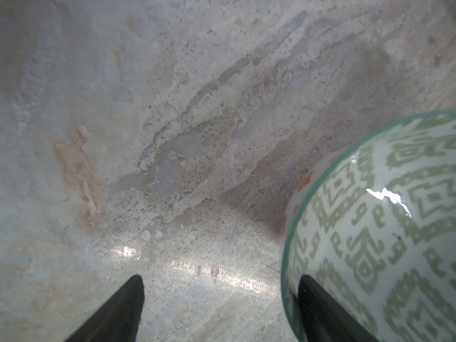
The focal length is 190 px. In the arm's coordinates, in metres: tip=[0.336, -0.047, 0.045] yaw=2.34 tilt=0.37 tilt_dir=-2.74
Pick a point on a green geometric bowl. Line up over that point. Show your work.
Green geometric bowl: at (398, 221)
Going straight down, the gripper lands at: (213, 249)
Offset right in the image ≈ 0.109 m
Offset up in the image ≈ 0.022 m
Image right, in the arm's axes = (cos(yaw), sin(yaw)) = (cos(2.34), sin(2.34)) = (-0.696, 0.718)
Image up, in the arm's axes = (-sin(yaw), cos(yaw)) = (-0.718, -0.696)
Move = offset right × image right + offset up × image up = 0.109 × (-0.696, 0.718) + 0.022 × (-0.718, -0.696) = (-0.092, 0.063) m
Goal = tip + move = (0.336, -0.047) + (-0.092, 0.063) = (0.244, 0.016) m
Distance to move = √((-0.092)² + 0.063²) = 0.112 m
Lined up before moving (within 0.02 m)? 0.112 ≥ 0.02, so no
